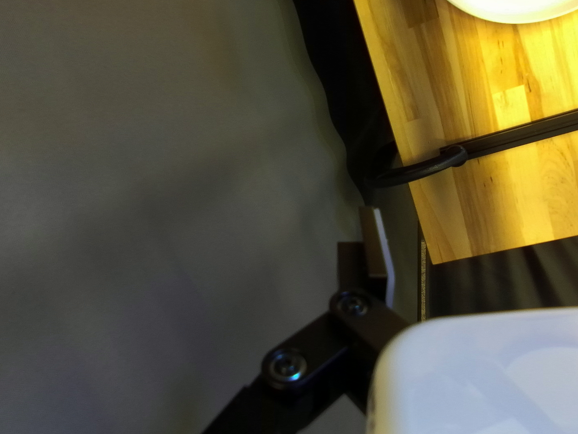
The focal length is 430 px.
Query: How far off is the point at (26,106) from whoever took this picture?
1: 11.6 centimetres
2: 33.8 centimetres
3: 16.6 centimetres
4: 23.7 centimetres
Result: 4
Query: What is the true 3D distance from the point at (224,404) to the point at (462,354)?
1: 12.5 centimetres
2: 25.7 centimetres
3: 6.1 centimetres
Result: 2
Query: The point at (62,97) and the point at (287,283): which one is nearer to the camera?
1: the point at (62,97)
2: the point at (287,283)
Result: 1
